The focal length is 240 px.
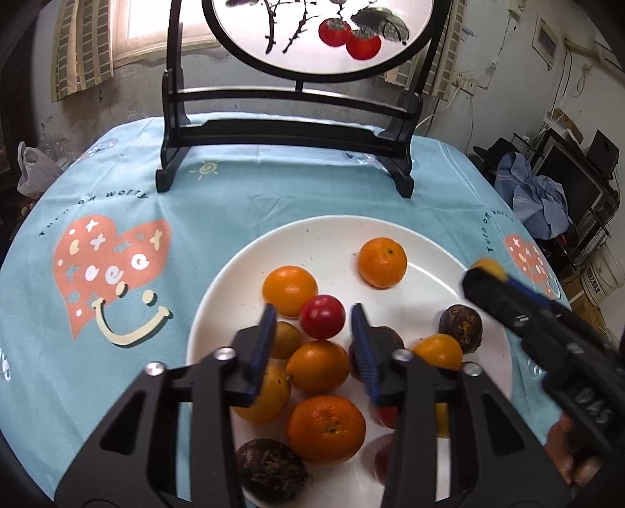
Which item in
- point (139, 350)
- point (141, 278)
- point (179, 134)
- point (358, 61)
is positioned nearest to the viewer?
point (139, 350)

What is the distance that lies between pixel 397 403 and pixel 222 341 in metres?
0.12

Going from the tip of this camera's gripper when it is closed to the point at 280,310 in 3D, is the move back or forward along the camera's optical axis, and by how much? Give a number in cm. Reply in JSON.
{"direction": "forward", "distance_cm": 2.7}

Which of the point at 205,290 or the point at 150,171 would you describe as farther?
the point at 150,171

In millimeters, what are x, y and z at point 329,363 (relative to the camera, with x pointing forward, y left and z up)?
(128, -10, -67)

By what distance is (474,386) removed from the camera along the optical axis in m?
0.06

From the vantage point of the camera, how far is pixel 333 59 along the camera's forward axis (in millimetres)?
233

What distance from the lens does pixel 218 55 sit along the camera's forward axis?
616 millimetres

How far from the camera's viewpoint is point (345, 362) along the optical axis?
0.435 feet

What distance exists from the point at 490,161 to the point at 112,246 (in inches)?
50.97

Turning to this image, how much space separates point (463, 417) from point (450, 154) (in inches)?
23.57

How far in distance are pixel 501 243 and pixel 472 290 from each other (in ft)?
0.96

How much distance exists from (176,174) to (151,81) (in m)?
0.79

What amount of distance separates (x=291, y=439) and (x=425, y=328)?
0.15 meters

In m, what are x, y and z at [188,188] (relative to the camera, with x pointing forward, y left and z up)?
(0.259, 0.152, 0.072)

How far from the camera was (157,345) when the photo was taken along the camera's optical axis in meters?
0.14

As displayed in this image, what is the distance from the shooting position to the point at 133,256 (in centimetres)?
18.3

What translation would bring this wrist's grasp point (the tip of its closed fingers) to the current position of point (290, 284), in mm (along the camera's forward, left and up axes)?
(29, 14, 10)

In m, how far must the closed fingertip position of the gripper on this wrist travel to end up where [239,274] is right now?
0.07

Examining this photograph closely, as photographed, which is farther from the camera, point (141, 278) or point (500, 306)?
point (141, 278)

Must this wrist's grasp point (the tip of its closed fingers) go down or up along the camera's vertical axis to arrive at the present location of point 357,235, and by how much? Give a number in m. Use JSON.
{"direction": "up", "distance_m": 0.047}

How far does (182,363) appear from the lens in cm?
14.0

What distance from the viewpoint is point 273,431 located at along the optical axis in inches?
4.65

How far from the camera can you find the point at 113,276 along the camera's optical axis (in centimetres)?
16.3

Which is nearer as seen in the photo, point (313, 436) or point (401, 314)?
point (313, 436)

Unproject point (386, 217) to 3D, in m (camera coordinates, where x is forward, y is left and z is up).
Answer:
(0.292, -0.093, 0.038)

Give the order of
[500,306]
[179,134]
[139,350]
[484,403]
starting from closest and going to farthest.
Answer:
1. [484,403]
2. [500,306]
3. [139,350]
4. [179,134]
